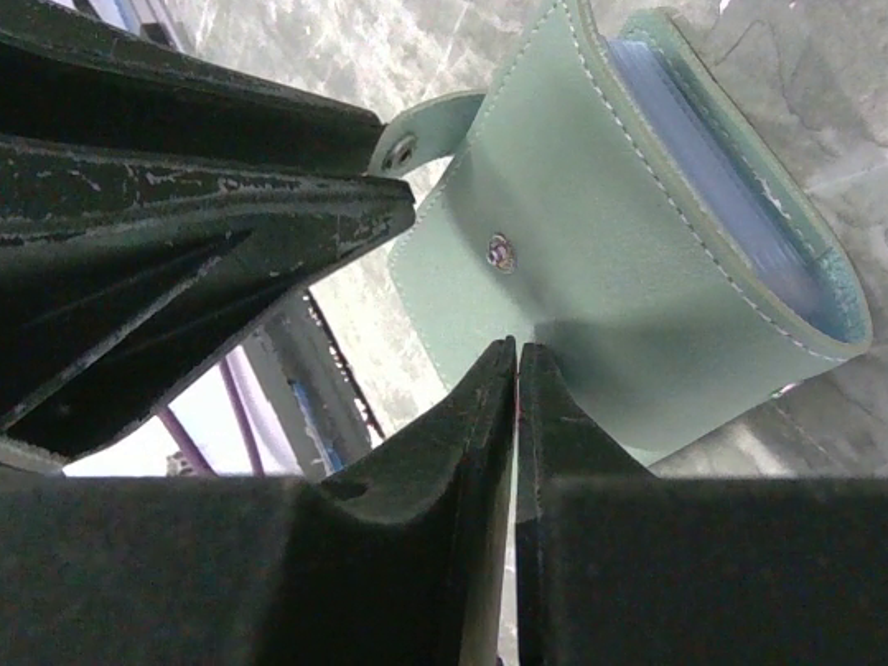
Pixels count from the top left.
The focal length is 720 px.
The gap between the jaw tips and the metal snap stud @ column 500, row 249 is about 0.02 m.
